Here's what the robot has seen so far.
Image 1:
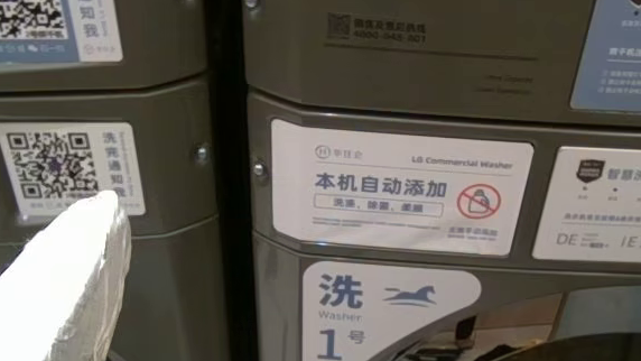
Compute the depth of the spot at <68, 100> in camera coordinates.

Looks like 0.543 m.

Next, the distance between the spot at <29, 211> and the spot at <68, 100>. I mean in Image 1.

Roughly 0.110 m.

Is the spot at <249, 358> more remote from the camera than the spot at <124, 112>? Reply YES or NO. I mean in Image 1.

YES

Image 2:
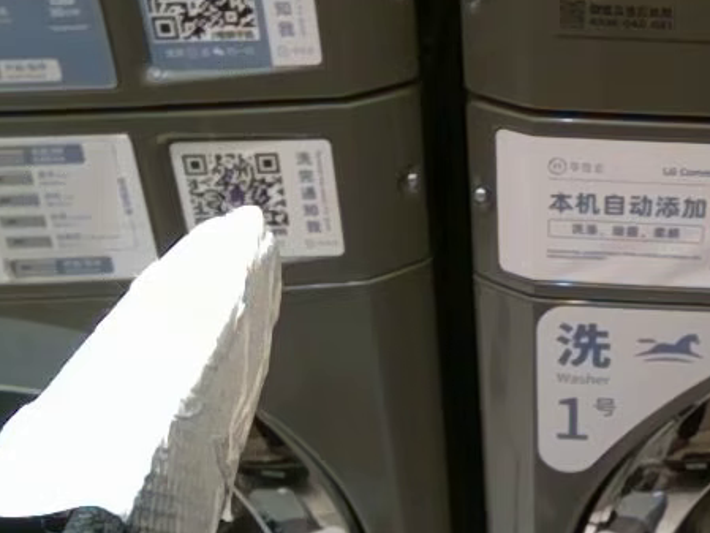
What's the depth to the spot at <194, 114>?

I'd estimate 0.669 m.

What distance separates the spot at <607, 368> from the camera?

Estimated at 0.707 m.

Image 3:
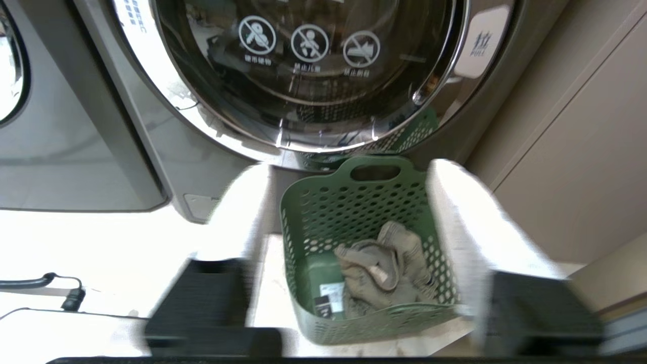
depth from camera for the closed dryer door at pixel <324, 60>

Around 0.492 m.

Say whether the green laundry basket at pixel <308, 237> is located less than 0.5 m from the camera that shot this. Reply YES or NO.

NO

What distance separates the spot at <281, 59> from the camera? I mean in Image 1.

Approximately 0.518 m.

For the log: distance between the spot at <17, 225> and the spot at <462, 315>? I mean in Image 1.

The distance is about 0.377 m.

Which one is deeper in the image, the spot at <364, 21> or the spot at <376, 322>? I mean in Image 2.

the spot at <376, 322>

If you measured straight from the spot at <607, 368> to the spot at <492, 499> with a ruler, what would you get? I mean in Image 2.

Best guess: 0.182 m.

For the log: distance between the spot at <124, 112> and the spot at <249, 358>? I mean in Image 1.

Somewhere around 0.341 m.

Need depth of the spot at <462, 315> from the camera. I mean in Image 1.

Around 0.628 m.

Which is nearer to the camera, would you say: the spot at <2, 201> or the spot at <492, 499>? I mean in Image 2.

Looks like the spot at <2, 201>.

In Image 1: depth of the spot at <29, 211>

I'd estimate 0.595 m.

